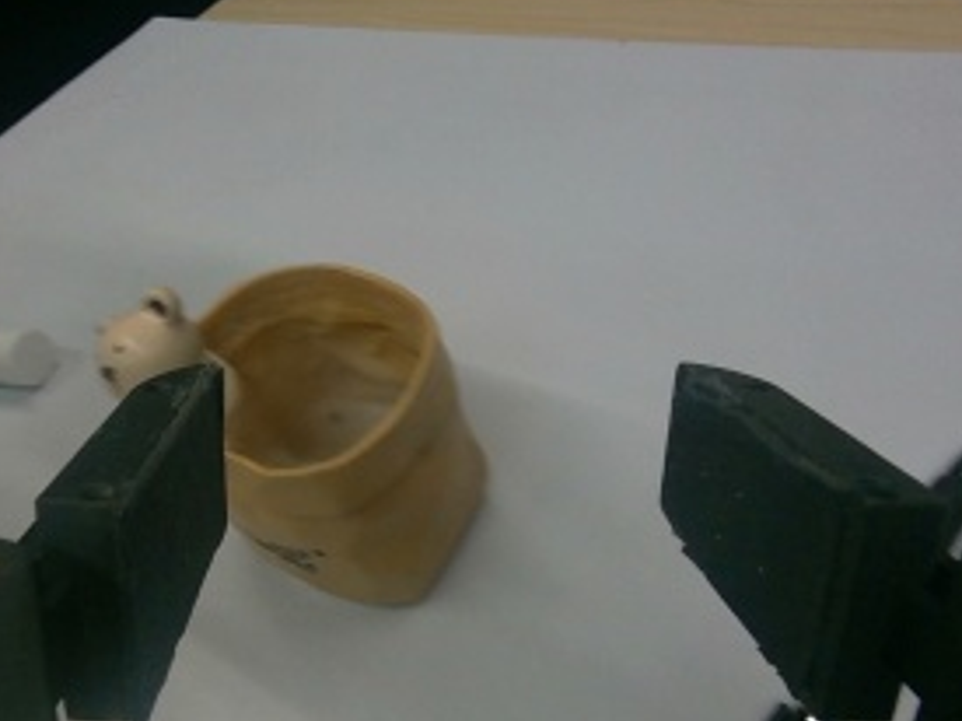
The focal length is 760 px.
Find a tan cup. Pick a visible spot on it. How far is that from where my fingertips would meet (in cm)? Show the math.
Where the fingertips would meet: at (436, 413), depth ≈ 11.2 cm
Tan cup: at (355, 456), depth ≈ 16.9 cm
Ahead = object depth - fingertip depth = 16.9 - 11.2 = 5.7 cm
Right of the fingertips ≈ -1.4 cm
Down from the fingertips ≈ 1.3 cm
Distance = sqrt(ahead^2 + right^2 + down^2) = sqrt(5.7^2 + (-1.4)^2 + 1.3^2) = 6.0 cm
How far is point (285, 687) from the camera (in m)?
0.22
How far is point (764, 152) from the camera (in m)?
0.30
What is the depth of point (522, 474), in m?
0.24
